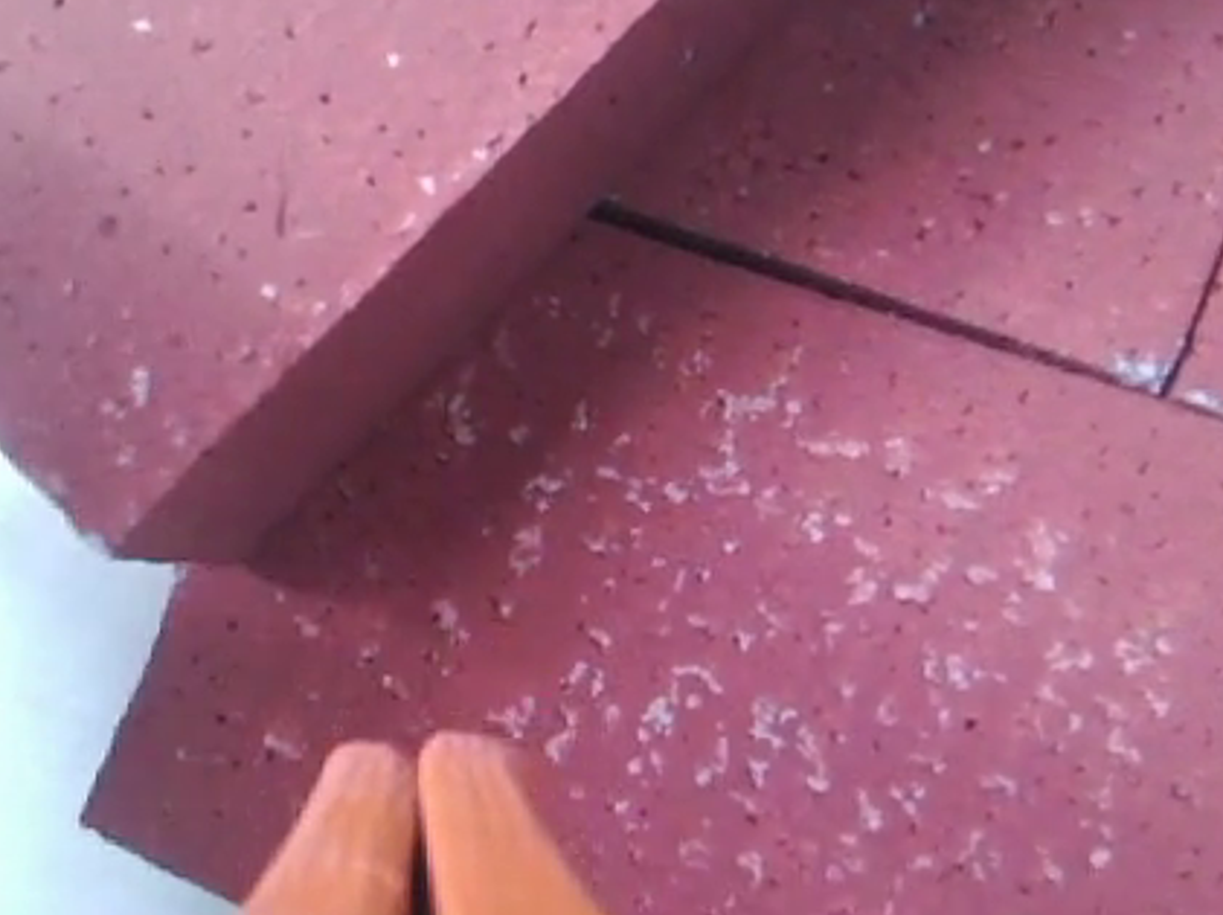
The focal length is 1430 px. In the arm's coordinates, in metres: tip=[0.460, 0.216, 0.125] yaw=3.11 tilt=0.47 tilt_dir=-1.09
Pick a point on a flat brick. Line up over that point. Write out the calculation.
Flat brick: pixel (814, 762)
Spot straight below the gripper: (566, 717)
Error right in the picture ≈ 0.035 m
Error up in the picture ≈ -0.005 m
Picture right, in the arm's axes = (cos(yaw), sin(yaw)) = (cos(3.11), sin(3.11)) = (-1.000, 0.032)
Picture up, in the arm's axes = (-sin(yaw), cos(yaw)) = (-0.032, -1.000)
Move = error right · picture right + error up · picture up = 0.035 · (-1.000, 0.032) + (-0.005) · (-0.032, -1.000) = (-0.035, 0.006) m
New position = tip + move = (0.460, 0.216) + (-0.035, 0.006) = (0.425, 0.222) m
Length of the move = √((-0.035)² + 0.006²) = 0.036 m
Lined up already (within 0.02 m)? 0.036 ≥ 0.02, so no
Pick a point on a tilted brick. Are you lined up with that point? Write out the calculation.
Tilted brick: pixel (236, 123)
Spot straight below the gripper: (566, 717)
Error right in the picture ≈ -0.036 m
Error up in the picture ≈ 0.077 m
Picture right, in the arm's axes = (cos(yaw), sin(yaw)) = (cos(3.11), sin(3.11)) = (-1.000, 0.032)
Picture up, in the arm's axes = (-sin(yaw), cos(yaw)) = (-0.032, -1.000)
Move = error right · picture right + error up · picture up = -0.036 · (-1.000, 0.032) + 0.077 · (-0.032, -1.000) = (0.034, -0.078) m
New position = tip + move = (0.460, 0.216) + (0.034, -0.078) = (0.494, 0.138) m
Length of the move = √(0.034² + (-0.078)²) = 0.085 m
Lined up (within 0.02 m)? 0.085 ≥ 0.02, so no
